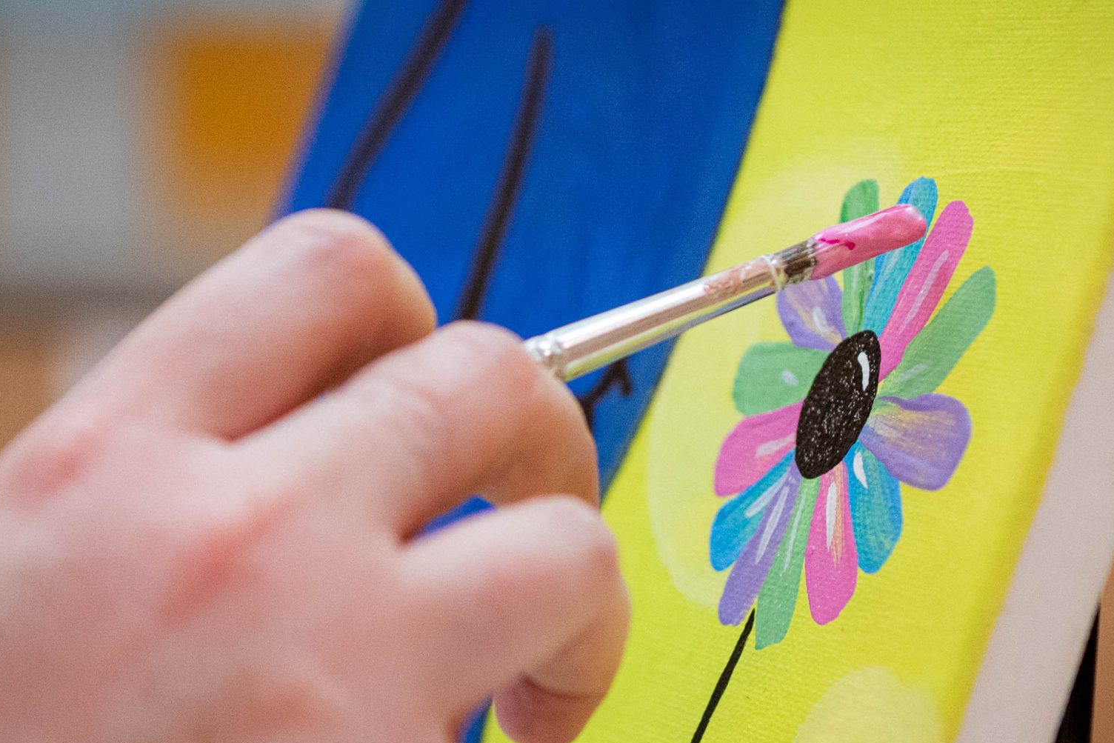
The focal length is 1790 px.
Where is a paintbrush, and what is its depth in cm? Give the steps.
Location: (721, 292)
Endpoints: (538, 361), (926, 221)
Apparent size = sqrt((926 - 538)^2 + (361 - 221)^2) = 412 px
Real size ≈ 5.3 cm
Distance = focal length * real size / apparent size = 1790 * 5.3 / 412 = 23.0 cm
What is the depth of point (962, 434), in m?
0.23
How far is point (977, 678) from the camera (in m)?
0.22
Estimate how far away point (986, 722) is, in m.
0.22
